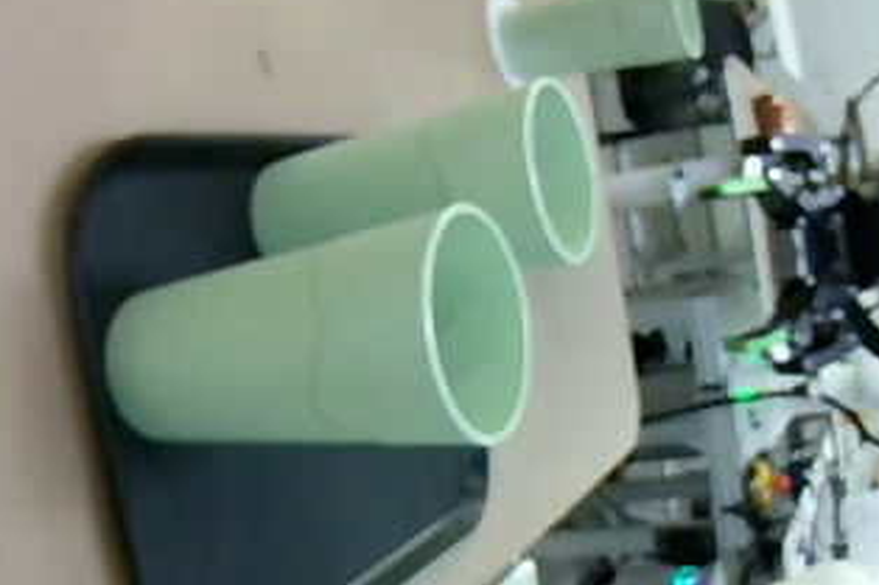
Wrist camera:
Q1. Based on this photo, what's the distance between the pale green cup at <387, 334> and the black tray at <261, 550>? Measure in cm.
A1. Around 20.2 centimeters.

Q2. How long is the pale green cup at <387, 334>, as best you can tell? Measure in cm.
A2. I make the pale green cup at <387, 334> about 17.2 centimeters.

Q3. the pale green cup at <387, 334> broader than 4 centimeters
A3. yes

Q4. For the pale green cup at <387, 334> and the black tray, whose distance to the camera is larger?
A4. The more distant is the black tray.

